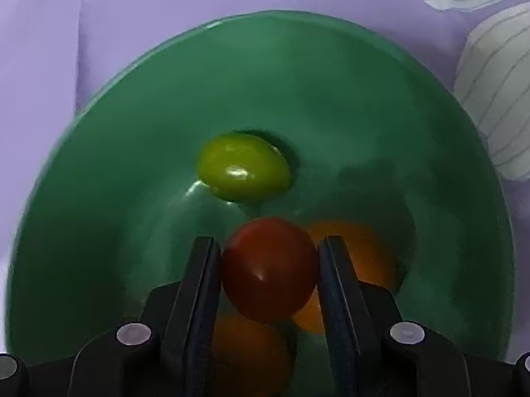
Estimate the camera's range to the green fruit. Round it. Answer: 21 cm.
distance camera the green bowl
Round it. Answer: 20 cm.
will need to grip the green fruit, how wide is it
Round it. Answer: 4 cm.
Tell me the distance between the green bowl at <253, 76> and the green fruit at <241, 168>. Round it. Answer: 4 cm.
